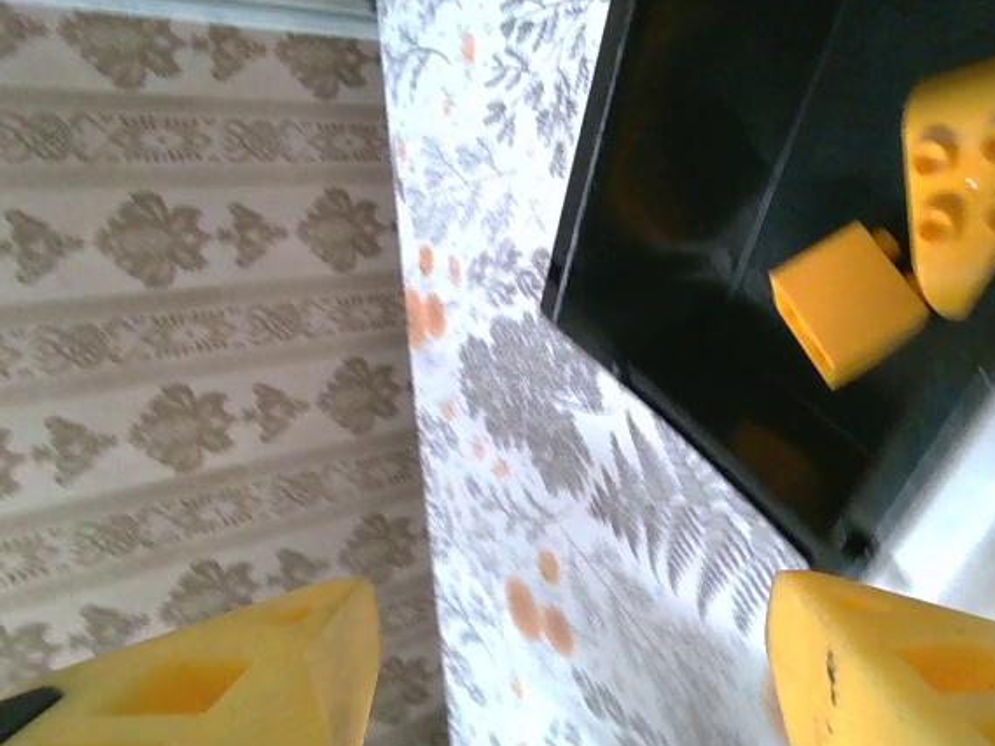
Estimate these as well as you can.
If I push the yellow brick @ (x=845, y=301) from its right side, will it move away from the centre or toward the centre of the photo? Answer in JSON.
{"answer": "toward the centre"}
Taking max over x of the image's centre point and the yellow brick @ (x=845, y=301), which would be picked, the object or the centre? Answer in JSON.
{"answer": "the object"}
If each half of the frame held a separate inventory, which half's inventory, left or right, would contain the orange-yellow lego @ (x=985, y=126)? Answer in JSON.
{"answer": "right"}
